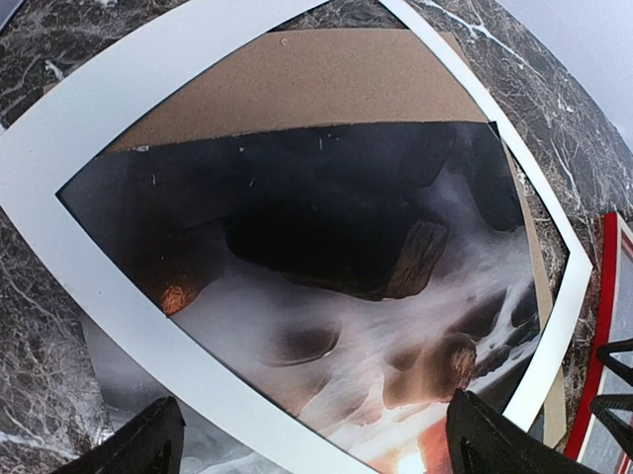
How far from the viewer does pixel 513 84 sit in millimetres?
267

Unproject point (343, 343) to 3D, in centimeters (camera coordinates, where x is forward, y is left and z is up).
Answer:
(16.9, -1.8, -5.4)

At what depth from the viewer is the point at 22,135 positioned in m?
0.12

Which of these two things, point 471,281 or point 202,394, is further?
point 471,281

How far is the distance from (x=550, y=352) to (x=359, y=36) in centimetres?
29.4

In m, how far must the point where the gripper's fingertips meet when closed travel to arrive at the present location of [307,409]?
0.07

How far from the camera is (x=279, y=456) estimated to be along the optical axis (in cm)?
14.8

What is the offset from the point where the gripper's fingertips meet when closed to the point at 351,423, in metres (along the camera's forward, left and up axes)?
(0.072, -0.021, -0.046)

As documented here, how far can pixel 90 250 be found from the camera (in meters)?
0.13

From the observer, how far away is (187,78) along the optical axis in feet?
0.52

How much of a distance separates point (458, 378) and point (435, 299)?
5.9 centimetres

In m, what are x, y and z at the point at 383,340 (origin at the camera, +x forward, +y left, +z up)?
(0.177, -0.041, -0.056)

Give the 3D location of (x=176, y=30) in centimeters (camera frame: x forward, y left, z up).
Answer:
(15.8, 7.5, 11.9)

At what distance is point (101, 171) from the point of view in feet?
0.45

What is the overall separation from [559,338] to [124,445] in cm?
32.2

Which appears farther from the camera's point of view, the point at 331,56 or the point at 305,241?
the point at 331,56

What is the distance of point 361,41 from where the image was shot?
0.658 feet

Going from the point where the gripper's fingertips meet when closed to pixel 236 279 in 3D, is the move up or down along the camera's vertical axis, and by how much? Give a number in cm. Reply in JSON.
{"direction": "up", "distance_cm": 3.5}

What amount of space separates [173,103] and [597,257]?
1.440ft

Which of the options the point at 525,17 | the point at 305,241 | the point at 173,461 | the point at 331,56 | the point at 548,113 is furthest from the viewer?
the point at 525,17

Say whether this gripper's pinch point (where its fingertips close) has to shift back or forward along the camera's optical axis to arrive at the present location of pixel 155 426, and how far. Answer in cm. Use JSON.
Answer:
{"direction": "back", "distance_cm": 1.7}

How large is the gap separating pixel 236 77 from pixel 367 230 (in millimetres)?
110

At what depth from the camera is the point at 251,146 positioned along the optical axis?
164mm

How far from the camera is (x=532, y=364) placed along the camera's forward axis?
0.721 ft

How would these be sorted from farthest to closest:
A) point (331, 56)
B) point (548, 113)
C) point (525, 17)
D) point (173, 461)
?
point (525, 17), point (548, 113), point (331, 56), point (173, 461)

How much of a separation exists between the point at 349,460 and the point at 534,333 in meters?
0.18

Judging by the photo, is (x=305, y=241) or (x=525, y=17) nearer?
(x=305, y=241)
